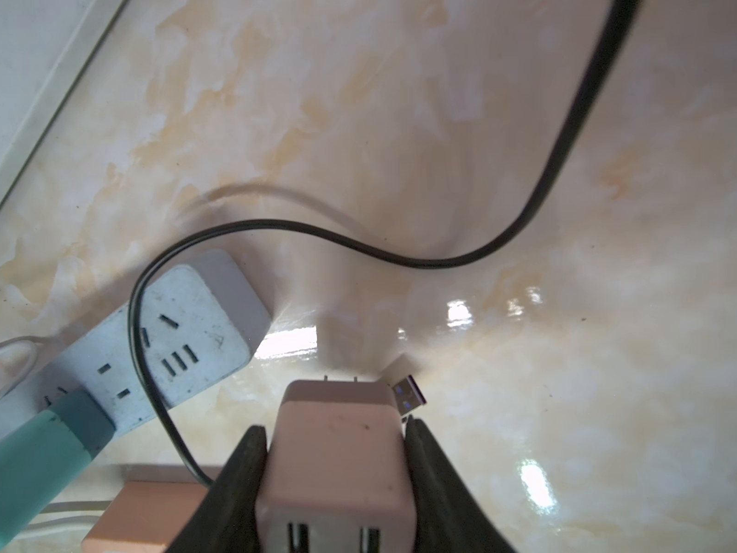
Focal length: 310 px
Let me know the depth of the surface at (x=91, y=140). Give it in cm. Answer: Its depth is about 12.2 cm.
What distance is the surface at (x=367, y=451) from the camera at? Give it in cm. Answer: It's roughly 8.1 cm from the lens.
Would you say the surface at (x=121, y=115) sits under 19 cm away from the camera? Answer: Yep.
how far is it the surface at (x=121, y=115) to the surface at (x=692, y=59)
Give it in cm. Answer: Looks like 20.3 cm.
